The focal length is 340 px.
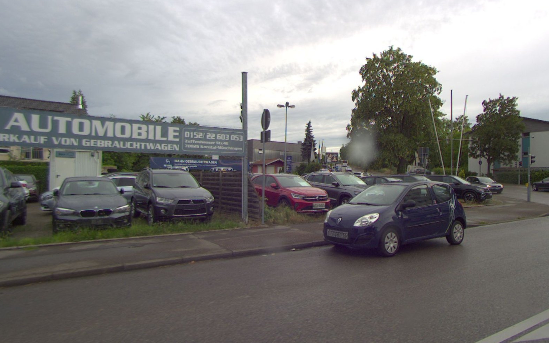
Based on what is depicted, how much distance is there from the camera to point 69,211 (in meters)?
8.23

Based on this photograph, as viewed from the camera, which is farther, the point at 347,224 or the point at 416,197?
the point at 416,197

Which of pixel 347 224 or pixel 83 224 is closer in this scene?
pixel 347 224

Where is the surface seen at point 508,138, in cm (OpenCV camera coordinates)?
(3428, -466, 4931)

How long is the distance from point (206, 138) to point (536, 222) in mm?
11266

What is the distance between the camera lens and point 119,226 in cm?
867

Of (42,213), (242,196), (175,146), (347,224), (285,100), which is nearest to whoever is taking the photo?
(347,224)

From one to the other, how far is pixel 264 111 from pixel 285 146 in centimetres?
6977

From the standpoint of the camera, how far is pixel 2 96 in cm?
3411

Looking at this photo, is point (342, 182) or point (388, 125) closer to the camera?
point (342, 182)

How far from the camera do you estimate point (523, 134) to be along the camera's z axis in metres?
51.6

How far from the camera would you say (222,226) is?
965 centimetres

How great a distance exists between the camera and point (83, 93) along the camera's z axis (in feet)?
175

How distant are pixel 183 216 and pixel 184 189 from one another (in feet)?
2.41

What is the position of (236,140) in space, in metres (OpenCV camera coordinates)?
(-1.14, -0.91, 10.44)

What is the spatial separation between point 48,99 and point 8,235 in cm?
3551

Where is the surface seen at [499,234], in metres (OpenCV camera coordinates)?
(5.94, 1.59, 8.92)

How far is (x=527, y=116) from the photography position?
51.2 m

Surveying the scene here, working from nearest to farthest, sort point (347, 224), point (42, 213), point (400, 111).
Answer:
point (347, 224)
point (42, 213)
point (400, 111)

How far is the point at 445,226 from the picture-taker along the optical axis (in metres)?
7.81

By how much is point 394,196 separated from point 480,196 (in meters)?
14.8

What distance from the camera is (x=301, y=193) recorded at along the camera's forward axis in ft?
37.6

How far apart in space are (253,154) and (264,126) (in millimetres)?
64754
